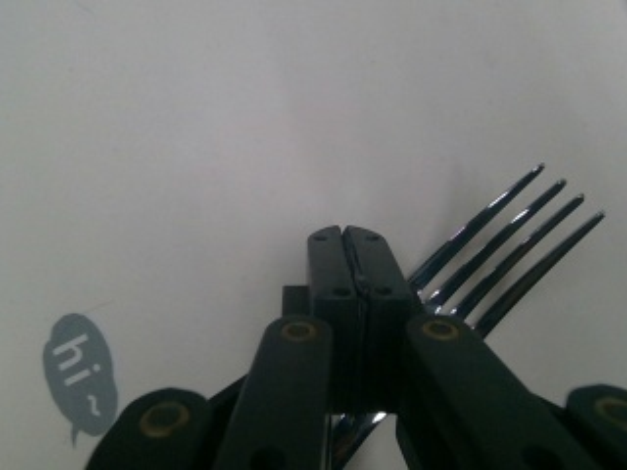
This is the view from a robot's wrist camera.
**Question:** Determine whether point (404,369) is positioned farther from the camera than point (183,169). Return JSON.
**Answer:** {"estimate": false}

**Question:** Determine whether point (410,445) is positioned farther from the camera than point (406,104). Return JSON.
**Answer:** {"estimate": false}

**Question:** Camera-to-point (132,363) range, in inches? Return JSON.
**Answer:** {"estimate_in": 4.4}

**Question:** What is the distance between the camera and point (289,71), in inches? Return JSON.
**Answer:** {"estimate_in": 4.8}

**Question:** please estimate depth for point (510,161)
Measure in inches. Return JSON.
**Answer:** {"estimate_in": 4.6}

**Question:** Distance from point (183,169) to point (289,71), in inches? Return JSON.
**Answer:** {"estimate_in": 1.6}

